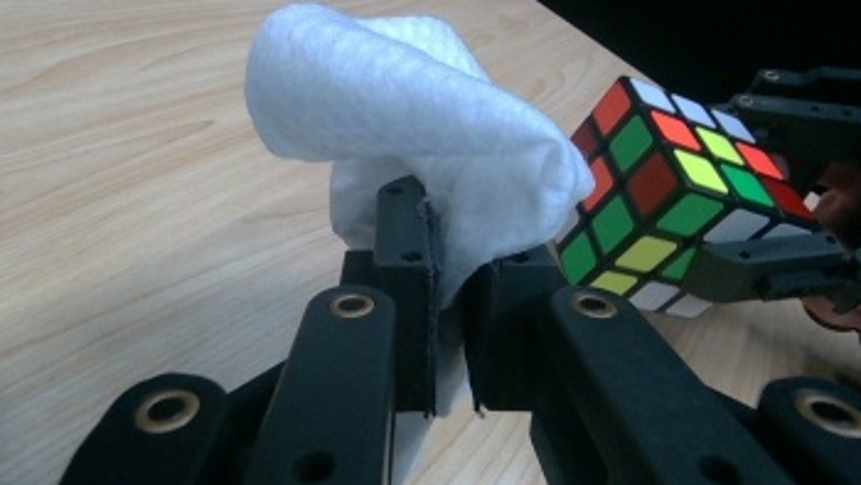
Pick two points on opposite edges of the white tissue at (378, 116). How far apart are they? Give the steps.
Real size ≈ 6.1 cm
Endpoints: (272, 18), (523, 251)
Apparent size = sqrt((523 - 272)^2 + (251 - 18)^2) = 342 px
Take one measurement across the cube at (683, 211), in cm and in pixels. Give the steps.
Real size ≈ 7.4 cm
Endpoints: (648, 308), (720, 111)
Apparent size = sqrt((720 - 648)^2 + (308 - 111)^2) = 210 px
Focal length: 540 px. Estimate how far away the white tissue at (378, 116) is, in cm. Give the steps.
Distance = focal length * real size / apparent size = 540 * 6.1 / 342 = 9.6 cm
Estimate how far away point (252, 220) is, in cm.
22.2
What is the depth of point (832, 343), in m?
0.299
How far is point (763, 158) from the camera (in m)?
0.177
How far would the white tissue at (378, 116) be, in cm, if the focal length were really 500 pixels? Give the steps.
Distance = focal length * real size / apparent size = 500 * 6.1 / 342 = 8.9 cm
